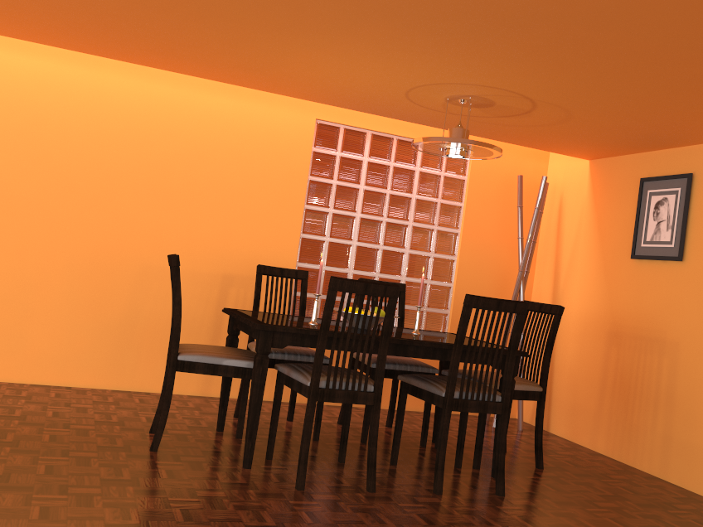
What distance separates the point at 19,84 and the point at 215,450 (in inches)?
87.6

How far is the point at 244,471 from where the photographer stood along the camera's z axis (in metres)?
2.87

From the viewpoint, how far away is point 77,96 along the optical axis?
3.93 metres

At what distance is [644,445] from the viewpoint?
392 cm

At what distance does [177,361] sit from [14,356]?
1394 millimetres

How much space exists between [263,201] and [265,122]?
470 millimetres

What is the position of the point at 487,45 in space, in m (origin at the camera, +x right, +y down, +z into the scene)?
(0.50, -0.80, 2.69)

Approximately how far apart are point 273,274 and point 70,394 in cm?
123

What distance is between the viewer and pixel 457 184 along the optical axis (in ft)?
15.7

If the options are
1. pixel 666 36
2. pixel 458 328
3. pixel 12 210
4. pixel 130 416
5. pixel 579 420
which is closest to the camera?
pixel 666 36

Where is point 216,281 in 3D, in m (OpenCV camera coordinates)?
(-0.78, 0.10, 4.24)

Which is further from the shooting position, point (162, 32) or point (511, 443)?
point (511, 443)

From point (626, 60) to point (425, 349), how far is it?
138 centimetres

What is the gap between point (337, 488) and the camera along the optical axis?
2825 mm

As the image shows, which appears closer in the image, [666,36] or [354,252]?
[666,36]

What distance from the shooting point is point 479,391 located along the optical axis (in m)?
3.03

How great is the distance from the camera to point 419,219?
4702 mm

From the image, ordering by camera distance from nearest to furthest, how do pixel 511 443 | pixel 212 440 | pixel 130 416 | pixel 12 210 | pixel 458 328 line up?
pixel 458 328, pixel 212 440, pixel 130 416, pixel 12 210, pixel 511 443

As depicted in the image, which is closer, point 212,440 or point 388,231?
point 212,440

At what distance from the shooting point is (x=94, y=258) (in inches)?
157

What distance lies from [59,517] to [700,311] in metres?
3.04

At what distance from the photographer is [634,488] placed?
11.5 ft

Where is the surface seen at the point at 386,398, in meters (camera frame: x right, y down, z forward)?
(0.22, 0.85, 4.65)
